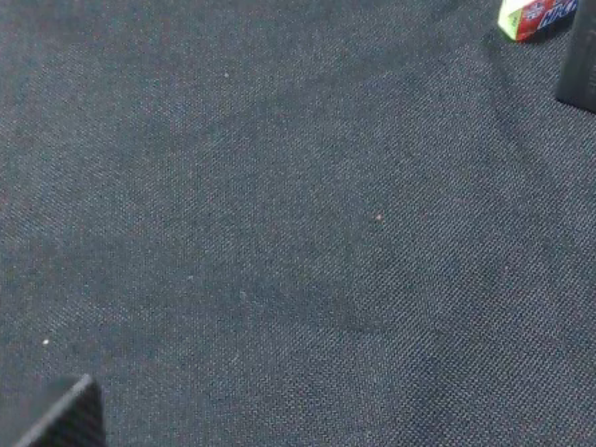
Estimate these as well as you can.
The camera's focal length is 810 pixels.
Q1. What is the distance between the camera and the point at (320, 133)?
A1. It's about 44.6 cm away.

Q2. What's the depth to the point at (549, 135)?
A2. Around 43.1 cm.

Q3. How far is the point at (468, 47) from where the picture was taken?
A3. I'd say 46.7 cm.

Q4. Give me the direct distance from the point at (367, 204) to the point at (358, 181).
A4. It's about 1.5 cm.

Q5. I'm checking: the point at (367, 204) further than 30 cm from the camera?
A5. Yes

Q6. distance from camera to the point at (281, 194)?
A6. About 42.8 cm from the camera.

